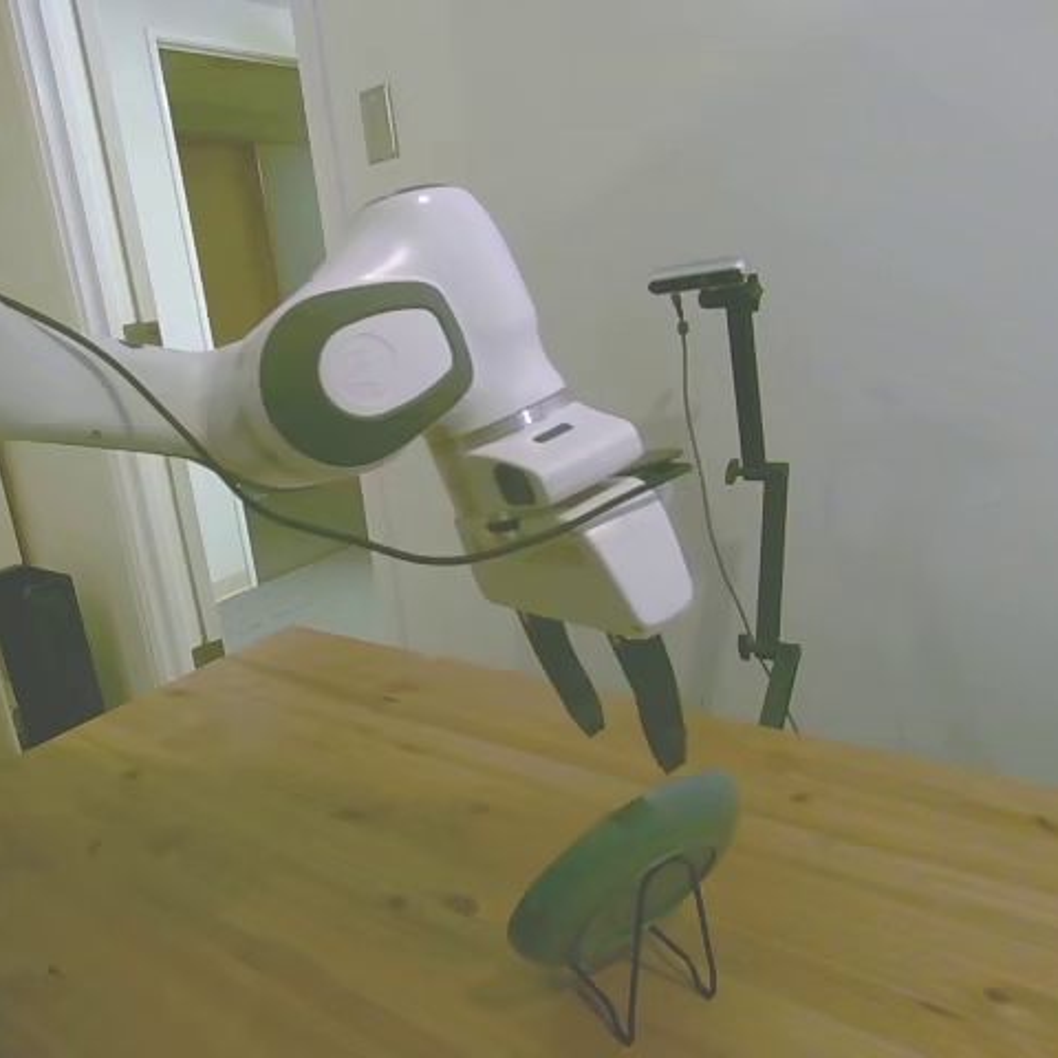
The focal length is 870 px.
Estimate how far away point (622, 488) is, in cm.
43.2
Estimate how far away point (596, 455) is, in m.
0.428
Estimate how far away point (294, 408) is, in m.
0.410
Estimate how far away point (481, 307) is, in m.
0.453
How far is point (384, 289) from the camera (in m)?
0.425
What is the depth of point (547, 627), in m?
0.562
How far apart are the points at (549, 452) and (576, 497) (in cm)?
2.6
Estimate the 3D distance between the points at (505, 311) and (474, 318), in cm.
1.9
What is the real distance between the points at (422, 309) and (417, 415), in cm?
5.2
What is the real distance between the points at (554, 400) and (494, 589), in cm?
15.8
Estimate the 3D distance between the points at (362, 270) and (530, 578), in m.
0.205
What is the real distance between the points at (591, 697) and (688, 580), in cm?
16.8
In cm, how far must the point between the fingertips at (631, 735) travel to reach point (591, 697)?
4.3
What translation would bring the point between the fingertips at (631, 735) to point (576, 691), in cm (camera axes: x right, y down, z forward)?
-2.8, -2.1, 3.2
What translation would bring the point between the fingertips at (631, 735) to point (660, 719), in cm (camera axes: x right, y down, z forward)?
0.3, -2.2, -5.5
